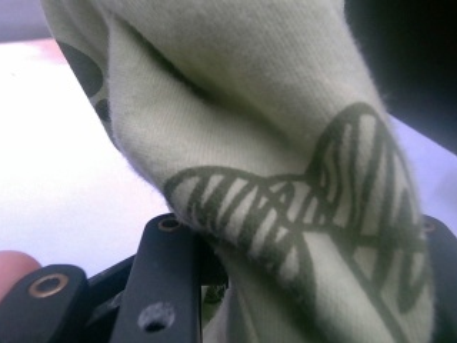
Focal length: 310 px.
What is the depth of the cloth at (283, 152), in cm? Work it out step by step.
Real size: about 4.6 cm
Endpoints: (166, 198), (386, 113)
Size in pixels = sqrt((386 - 166)^2 + (198 - 113)^2) = 236 px
Distance = focal length * real size / size in pixels = 310 * 4.6 / 236 = 6.0 cm
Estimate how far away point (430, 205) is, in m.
0.330
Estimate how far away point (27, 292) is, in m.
0.062
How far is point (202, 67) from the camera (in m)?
0.064
